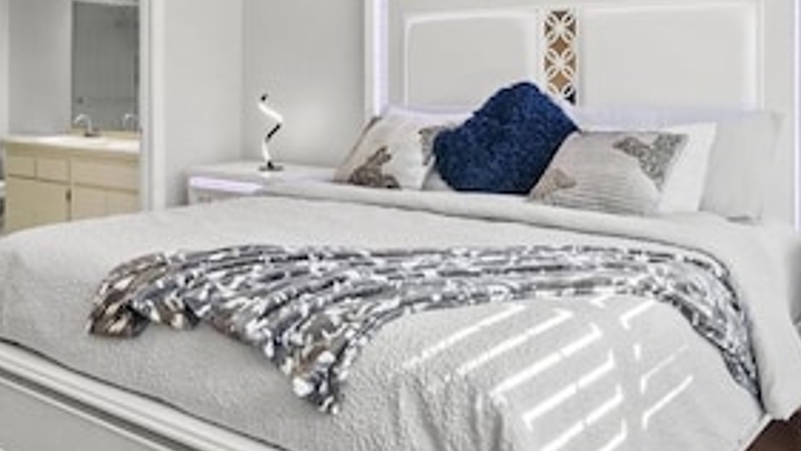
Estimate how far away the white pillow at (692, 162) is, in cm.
313.9
